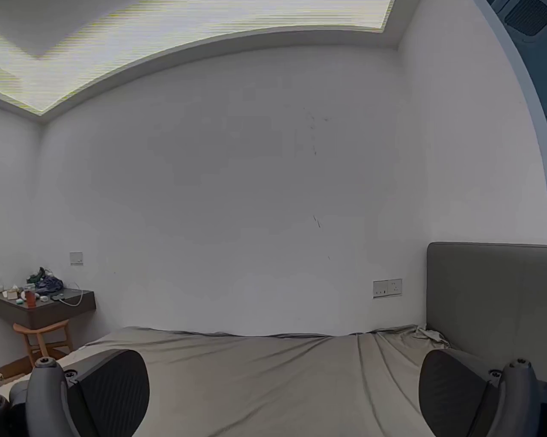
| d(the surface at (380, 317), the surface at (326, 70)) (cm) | 157 |
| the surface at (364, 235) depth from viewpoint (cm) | 128 |
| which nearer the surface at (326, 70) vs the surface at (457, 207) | surface at (457, 207) |
